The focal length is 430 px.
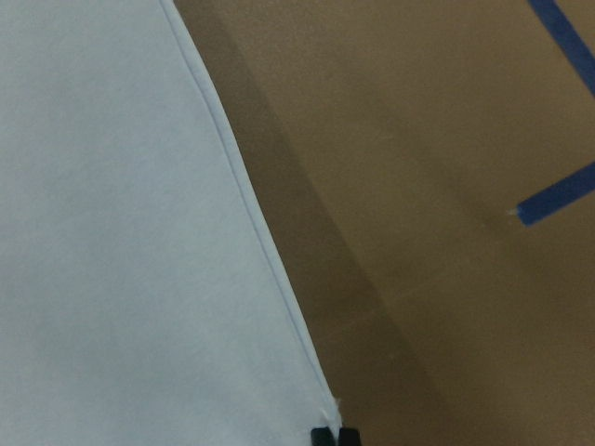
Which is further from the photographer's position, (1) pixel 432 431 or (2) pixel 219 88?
(2) pixel 219 88

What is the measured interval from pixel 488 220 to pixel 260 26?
13.3cm

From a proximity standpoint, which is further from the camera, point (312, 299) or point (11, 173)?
point (11, 173)

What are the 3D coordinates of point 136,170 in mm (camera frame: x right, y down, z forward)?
(-73, -23, 194)

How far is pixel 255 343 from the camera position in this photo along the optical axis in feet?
0.582

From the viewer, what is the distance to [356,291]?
178 mm

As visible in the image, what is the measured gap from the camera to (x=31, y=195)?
197 mm

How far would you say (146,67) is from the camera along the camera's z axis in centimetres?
20.0

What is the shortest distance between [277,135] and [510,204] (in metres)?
0.103

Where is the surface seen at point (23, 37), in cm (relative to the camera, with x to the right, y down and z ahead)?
(-13.4, -9.0, 20.9)

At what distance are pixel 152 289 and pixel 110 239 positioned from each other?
30 millimetres

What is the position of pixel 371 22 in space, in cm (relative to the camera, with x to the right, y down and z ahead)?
(3.3, -9.0, 19.4)

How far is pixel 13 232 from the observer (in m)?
0.195

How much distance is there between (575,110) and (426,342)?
0.116 meters

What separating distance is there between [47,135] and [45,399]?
0.387 ft

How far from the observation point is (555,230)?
0.572ft

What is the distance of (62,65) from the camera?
0.204 meters

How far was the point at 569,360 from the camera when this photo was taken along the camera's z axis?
16.8 cm

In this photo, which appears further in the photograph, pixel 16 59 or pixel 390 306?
pixel 16 59

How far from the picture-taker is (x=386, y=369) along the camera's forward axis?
173 mm

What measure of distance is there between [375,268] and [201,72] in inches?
4.67
